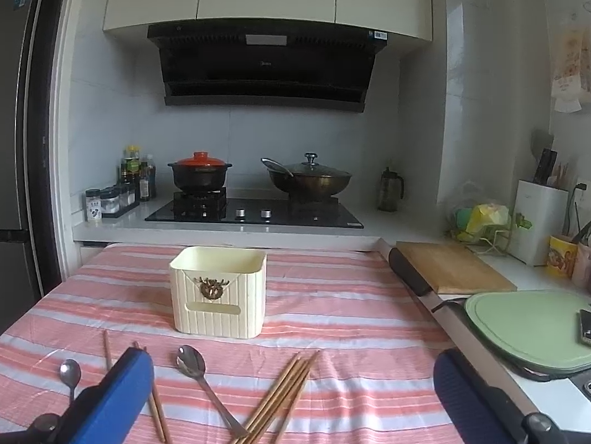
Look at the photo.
1. How far off is the green board near (x=533, y=326) from whoever took this picture? (in m) A rough figure will do. Format: JSON
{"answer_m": 0.49}
2. How far off is the larger spoon near (x=188, y=359) from whoever took this picture? (in m) A rough figure will do. Format: JSON
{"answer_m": 0.48}
3. How far off is the cream utensil holder near (x=216, y=286) from whoever took this picture? (in m) A rough figure will do. Format: JSON
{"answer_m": 0.54}
4. How far off is the red-lidded pot near (x=198, y=174) from whoever took this picture? (in m) A rough figure will do. Format: JSON
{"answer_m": 1.19}
5. How far off is the wooden board near (x=450, y=269) from whoever took this picture? (in m) A rough figure will do. Format: JSON
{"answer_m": 0.74}
